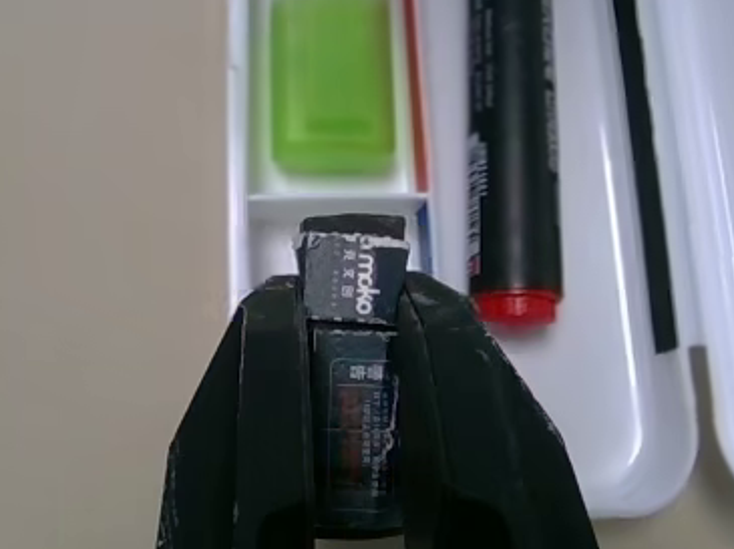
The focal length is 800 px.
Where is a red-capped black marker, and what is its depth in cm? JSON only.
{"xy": [513, 212], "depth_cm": 15.1}
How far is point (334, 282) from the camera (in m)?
0.107
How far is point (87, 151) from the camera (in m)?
0.160
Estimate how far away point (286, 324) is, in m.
0.099
